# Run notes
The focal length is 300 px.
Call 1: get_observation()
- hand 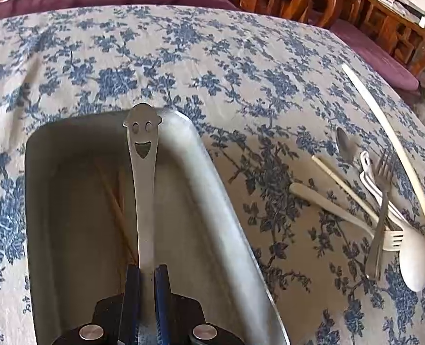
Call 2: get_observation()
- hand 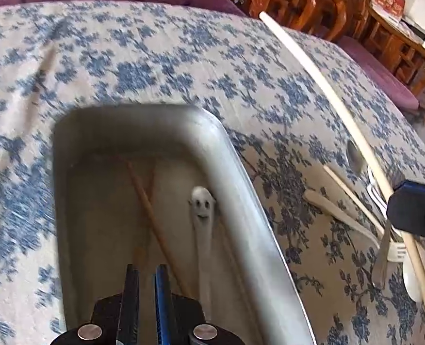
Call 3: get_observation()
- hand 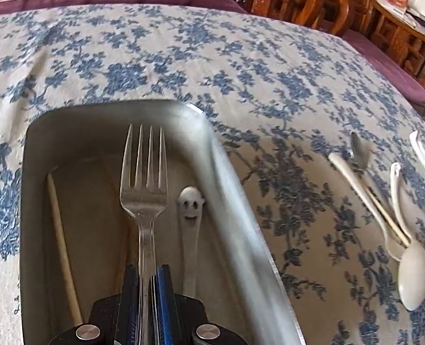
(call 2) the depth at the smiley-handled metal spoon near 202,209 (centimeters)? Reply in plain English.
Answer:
The camera sees the smiley-handled metal spoon near 202,209 at a depth of 22.6 centimetres.
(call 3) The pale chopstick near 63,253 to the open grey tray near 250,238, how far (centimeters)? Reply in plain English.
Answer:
Measured point to point, the pale chopstick near 63,253 and the open grey tray near 250,238 are 11.4 centimetres apart.
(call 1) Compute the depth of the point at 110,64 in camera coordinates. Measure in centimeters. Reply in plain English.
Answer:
In camera coordinates, the point at 110,64 has a depth of 34.6 centimetres.
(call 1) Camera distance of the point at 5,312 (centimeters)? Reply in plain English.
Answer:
The picture puts the point at 5,312 at a depth of 14.4 centimetres.
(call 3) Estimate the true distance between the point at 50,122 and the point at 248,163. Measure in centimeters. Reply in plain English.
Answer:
Measured point to point, the point at 50,122 and the point at 248,163 are 16.8 centimetres apart.
